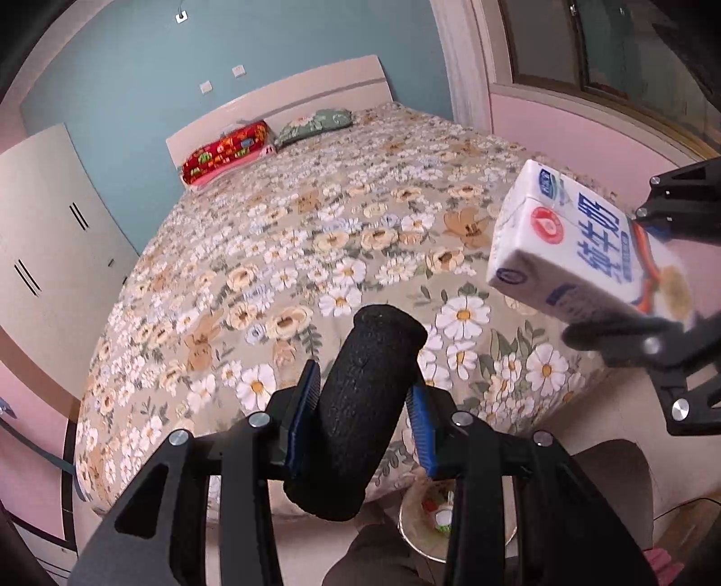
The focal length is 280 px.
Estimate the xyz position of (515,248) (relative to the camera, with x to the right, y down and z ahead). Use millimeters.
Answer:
(48, -16, 77)

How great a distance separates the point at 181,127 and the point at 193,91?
0.307 metres

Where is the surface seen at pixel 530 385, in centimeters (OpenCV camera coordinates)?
(22.6, 11.6, 31.3)

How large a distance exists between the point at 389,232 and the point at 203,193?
4.818 feet

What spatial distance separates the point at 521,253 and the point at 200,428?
19.10 inches

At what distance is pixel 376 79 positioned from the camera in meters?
1.624

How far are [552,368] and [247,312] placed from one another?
0.554m

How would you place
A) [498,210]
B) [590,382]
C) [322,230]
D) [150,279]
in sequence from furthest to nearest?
[150,279], [322,230], [498,210], [590,382]

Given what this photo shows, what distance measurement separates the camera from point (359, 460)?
0.082m

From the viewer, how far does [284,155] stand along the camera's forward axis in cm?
141.5

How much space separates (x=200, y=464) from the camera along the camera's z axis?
0.060 metres

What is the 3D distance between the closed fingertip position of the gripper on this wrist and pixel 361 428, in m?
0.046

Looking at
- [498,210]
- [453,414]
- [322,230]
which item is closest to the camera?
[453,414]

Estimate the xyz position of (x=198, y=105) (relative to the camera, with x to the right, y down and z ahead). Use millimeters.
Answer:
(-1254, -1478, 1418)

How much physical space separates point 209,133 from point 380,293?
2.051 metres

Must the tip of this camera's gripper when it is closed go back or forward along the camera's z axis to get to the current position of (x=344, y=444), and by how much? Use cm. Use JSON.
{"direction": "back", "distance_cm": 4.8}

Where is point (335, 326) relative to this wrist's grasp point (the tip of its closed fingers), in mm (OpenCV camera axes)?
(-47, 8, 318)

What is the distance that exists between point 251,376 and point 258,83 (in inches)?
83.13

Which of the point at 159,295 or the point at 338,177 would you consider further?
the point at 338,177

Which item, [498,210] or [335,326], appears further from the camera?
[498,210]

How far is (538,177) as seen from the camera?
0.082 m

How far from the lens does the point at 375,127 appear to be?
136.0cm

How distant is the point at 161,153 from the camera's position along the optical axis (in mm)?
1544

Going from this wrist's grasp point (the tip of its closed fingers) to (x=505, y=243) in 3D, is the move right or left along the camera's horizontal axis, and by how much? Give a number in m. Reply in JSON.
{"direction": "right", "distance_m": 0.049}

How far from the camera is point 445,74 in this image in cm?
165.5

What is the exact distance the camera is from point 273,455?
6.6cm
